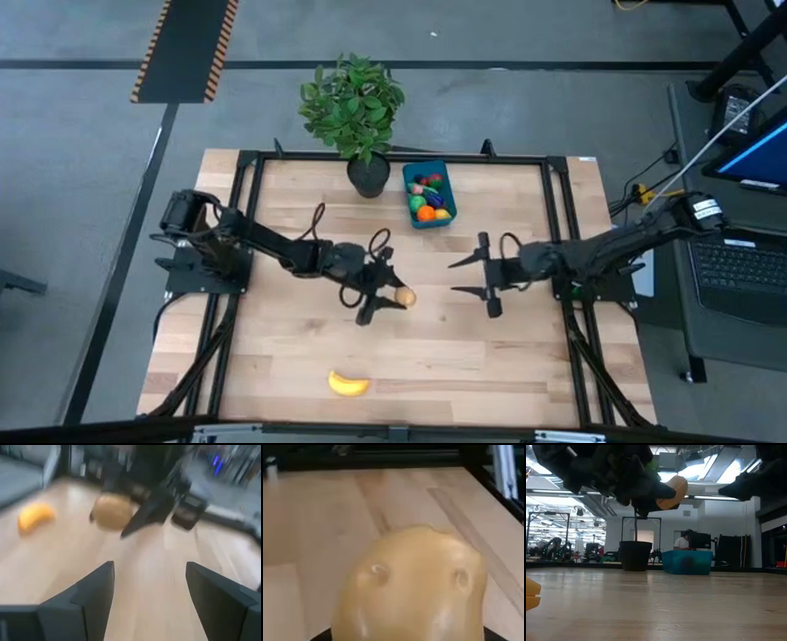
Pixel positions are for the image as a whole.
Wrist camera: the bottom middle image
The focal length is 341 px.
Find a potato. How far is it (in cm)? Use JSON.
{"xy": [410, 635], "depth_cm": 6.9}
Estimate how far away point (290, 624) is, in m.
0.273
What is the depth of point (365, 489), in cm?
45.3
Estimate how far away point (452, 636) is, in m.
0.071
